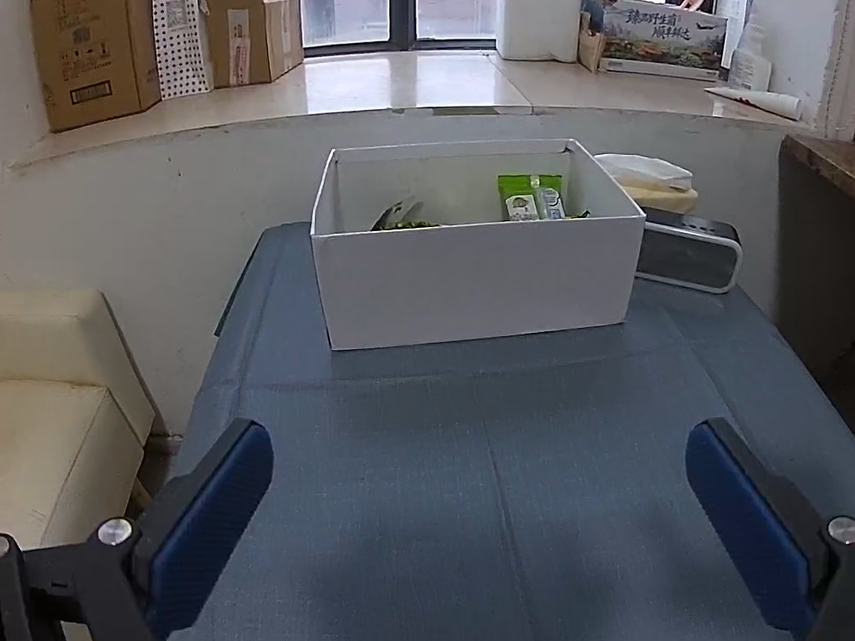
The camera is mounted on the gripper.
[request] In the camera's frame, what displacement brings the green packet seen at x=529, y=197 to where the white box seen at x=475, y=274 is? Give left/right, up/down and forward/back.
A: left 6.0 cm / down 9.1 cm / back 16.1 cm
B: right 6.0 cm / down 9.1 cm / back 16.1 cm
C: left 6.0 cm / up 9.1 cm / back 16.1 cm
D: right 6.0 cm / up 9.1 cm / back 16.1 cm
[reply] A: left 6.0 cm / down 9.1 cm / back 16.1 cm
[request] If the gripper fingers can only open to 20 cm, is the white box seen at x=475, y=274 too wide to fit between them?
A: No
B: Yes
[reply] B: Yes
